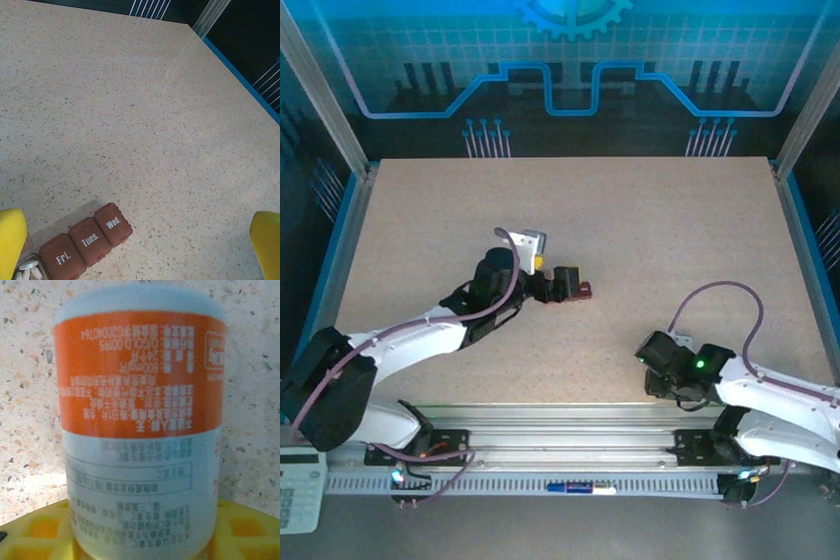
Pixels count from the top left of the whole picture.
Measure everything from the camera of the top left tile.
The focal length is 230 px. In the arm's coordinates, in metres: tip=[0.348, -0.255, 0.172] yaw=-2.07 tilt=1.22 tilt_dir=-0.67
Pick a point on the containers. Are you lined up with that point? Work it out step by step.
Containers: pixel (87, 242)
Spot straight below the gripper: (68, 276)
Error right in the image: about 0.012 m
Error up in the image: about 0.028 m
Image right, in the arm's axes = (cos(yaw), sin(yaw)) = (cos(-2.07), sin(-2.07)) = (-0.479, -0.878)
Image up, in the arm's axes = (-sin(yaw), cos(yaw)) = (0.878, -0.479)
Move = error right * image right + error up * image up = 0.012 * (-0.479, -0.878) + 0.028 * (0.878, -0.479) = (0.019, -0.024) m
Goal = tip + move = (0.348, -0.255) + (0.019, -0.024) = (0.367, -0.279) m
Distance to move = sqrt(0.019^2 + (-0.024)^2) = 0.031 m
Lined up (within 0.02 m)? 0.031 >= 0.02, so no
